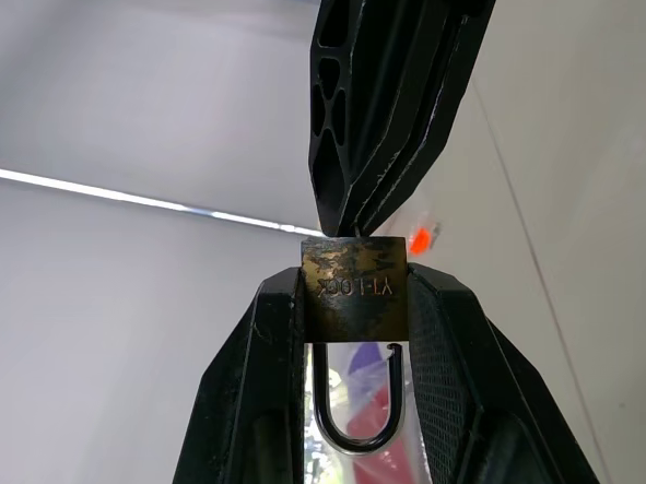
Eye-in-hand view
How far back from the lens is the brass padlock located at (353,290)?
~96 millimeters
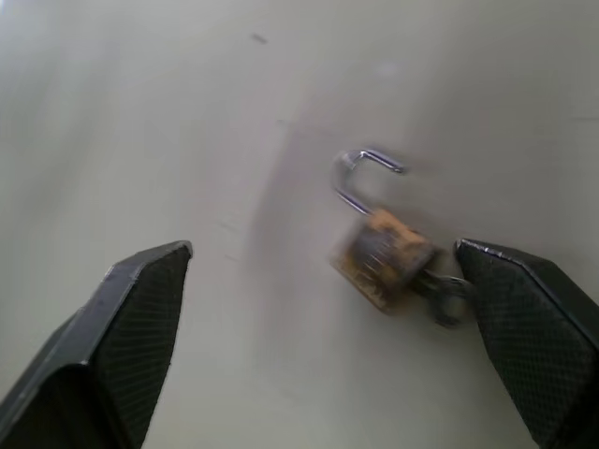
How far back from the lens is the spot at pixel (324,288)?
~114 millimeters
